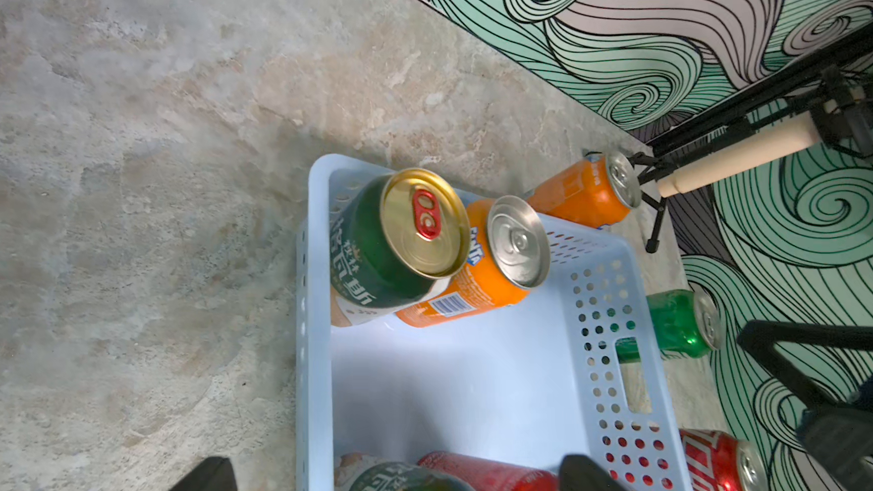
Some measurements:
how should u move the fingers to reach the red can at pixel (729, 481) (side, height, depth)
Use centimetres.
28.8 centimeters to the right; 18.6 centimeters down; 12.3 centimeters forward
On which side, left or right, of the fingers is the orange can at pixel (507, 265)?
right
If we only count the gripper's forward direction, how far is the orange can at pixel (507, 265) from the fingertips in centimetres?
about 11.3 centimeters
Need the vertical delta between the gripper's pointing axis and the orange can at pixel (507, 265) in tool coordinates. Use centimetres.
0.8 centimeters up
